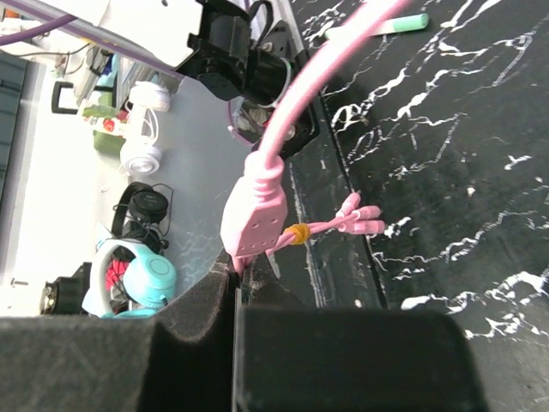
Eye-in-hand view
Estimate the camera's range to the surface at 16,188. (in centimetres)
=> 197.5 cm or so.
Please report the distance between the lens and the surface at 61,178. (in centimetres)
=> Looks like 213.3 cm.
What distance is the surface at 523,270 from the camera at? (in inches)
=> About 9.7 in from the camera.
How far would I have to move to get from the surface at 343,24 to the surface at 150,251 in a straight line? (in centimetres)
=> Close to 44.4 cm.
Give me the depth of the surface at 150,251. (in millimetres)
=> Roughly 614 mm.
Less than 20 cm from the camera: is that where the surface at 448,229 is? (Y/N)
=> N
